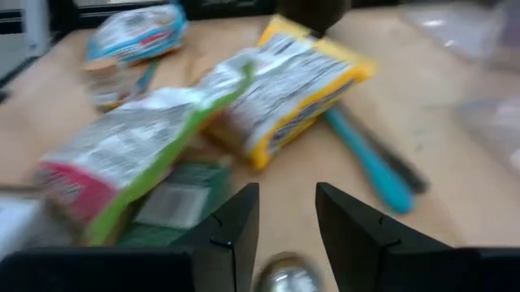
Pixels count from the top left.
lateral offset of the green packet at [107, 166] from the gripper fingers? Best guess: 8.0 cm to the left.
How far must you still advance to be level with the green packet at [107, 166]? Around 1.1 cm to go.
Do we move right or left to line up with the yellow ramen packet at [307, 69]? Looks like right.
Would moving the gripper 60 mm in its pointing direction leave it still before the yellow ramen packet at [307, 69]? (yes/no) Yes.
